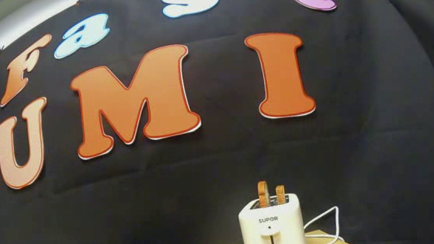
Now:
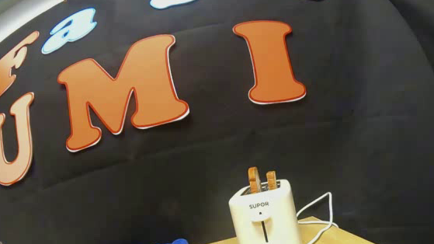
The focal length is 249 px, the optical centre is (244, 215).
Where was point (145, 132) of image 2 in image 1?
[157, 143]
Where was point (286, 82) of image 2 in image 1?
[297, 96]
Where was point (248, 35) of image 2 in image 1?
[260, 47]
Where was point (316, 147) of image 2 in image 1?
[324, 161]
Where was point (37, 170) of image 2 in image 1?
[48, 175]
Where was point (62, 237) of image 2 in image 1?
[71, 242]
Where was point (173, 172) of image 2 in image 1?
[184, 183]
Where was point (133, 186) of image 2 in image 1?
[144, 196]
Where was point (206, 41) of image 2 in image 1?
[218, 53]
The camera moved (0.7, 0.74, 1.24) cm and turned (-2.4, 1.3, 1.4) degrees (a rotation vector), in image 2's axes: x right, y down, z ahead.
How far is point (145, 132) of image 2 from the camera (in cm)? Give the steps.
In image 1: (157, 143)
Lens distortion: too large to triangulate
Depth by eye ~ 56.7 cm
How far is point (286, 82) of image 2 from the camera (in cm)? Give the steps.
In image 1: (297, 96)
Lens distortion: too large to triangulate
Depth by eye ~ 56.6 cm
